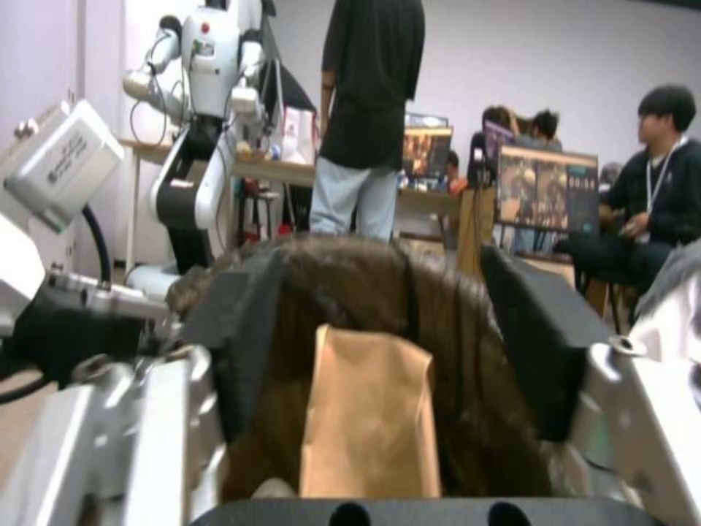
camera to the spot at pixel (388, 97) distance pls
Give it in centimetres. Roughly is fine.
roughly 168 centimetres
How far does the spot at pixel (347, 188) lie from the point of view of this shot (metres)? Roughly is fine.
roughly 1.78 metres
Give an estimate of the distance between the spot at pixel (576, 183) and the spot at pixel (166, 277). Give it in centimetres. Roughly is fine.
roughly 217 centimetres
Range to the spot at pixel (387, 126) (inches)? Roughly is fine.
roughly 68 inches
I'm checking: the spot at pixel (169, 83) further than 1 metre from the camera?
yep
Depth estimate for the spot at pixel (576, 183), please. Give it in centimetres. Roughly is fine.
roughly 202 centimetres
